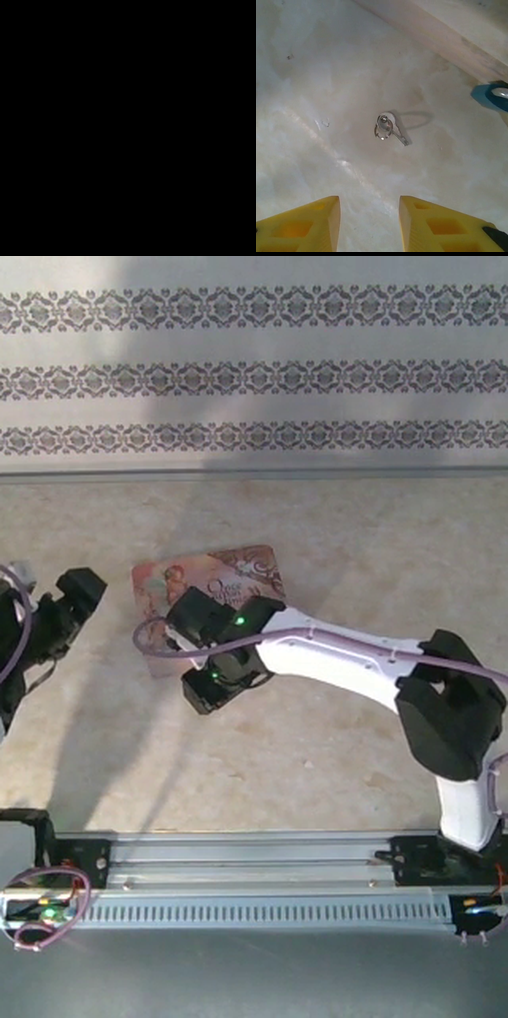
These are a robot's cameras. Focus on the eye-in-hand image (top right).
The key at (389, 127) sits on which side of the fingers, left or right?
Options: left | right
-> right
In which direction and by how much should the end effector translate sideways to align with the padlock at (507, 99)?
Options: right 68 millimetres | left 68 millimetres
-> right 68 millimetres
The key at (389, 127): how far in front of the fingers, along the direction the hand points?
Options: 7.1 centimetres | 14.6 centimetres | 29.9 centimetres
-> 7.1 centimetres
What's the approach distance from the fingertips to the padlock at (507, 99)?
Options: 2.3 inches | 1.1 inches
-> 1.1 inches
